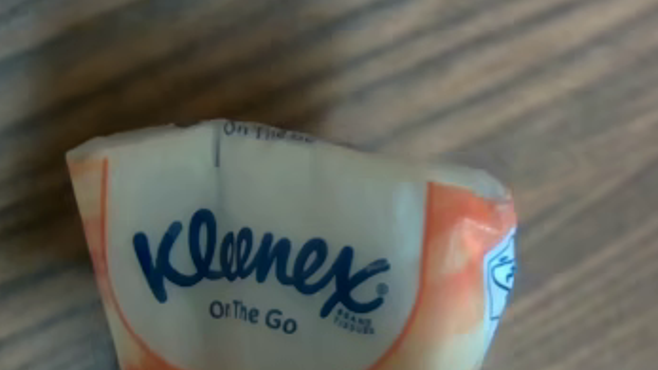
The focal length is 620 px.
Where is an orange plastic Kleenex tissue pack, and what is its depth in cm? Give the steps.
Pixel: (302, 259)
Edges: (118, 356), (482, 356)
Size in the image = 482 - 118 = 364 px
Real size ~ 4.1 cm
Depth = focal length * real size / size in the image = 620 * 4.1 / 364 = 7.0 cm
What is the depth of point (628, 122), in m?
0.120
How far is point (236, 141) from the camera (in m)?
0.068
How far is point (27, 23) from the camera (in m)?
0.095
